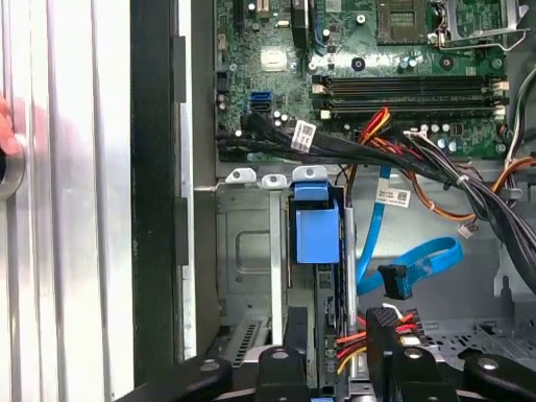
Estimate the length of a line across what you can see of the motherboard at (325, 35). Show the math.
True size ≈ 21.6 cm
Endpoints: (217, 35), (477, 35)
Size in the image = 477 − 217 = 260 px
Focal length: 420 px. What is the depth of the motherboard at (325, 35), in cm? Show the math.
Distance from the camera = focal length × true size / size in the image = 420 × 21.6 / 260 = 34.9 cm
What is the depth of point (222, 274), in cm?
35.9
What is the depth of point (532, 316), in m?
0.323
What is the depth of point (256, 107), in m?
0.344
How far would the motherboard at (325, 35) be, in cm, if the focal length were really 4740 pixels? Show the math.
Distance from the camera = focal length × true size / size in the image = 4740 × 21.6 / 260 = 393.8 cm
